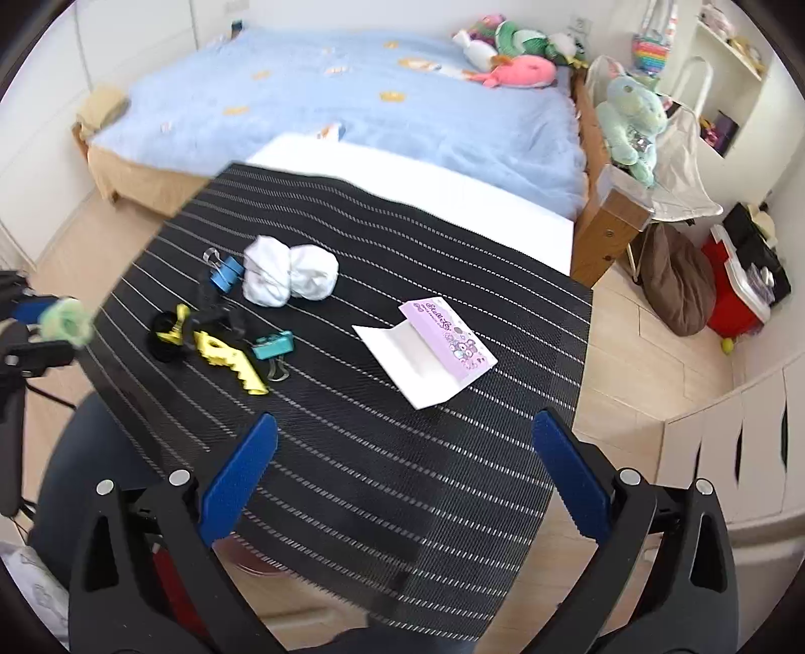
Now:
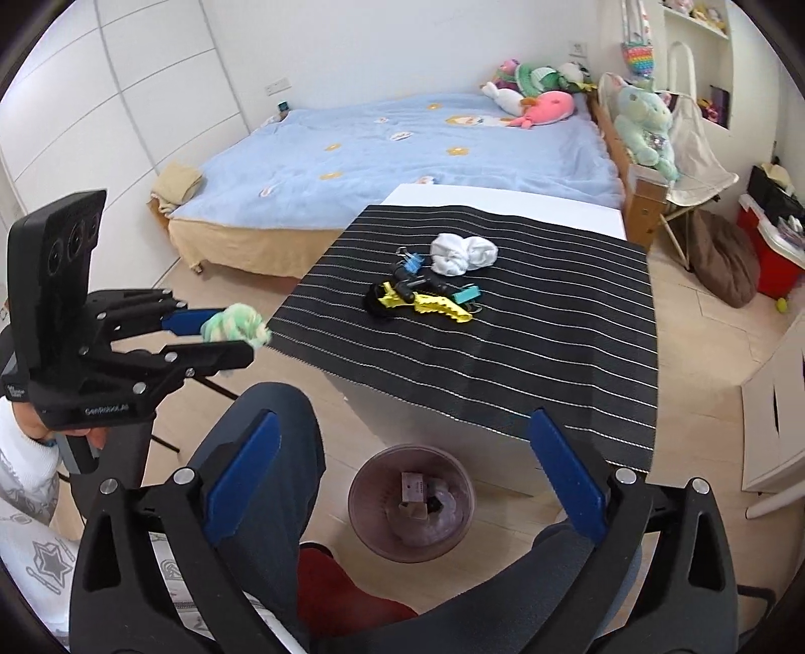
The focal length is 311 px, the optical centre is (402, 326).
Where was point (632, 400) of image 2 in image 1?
[483, 561]
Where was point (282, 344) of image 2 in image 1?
[87, 362]
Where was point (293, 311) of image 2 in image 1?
[106, 320]
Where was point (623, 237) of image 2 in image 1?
[565, 265]
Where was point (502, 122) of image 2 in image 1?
[462, 74]
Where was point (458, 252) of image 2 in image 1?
[272, 275]
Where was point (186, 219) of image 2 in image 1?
[100, 148]
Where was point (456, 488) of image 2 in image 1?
hidden
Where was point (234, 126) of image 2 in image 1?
[182, 42]
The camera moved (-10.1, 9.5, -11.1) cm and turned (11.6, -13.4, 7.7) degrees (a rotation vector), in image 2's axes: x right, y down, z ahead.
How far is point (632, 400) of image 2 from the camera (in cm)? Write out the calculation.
Same point in image 1: (483, 561)
Lens distortion: too large to triangulate
Depth ~ 20.8 cm
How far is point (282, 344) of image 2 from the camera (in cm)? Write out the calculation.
Same point in image 1: (87, 362)
Lens distortion: too large to triangulate
Depth ~ 33.4 cm
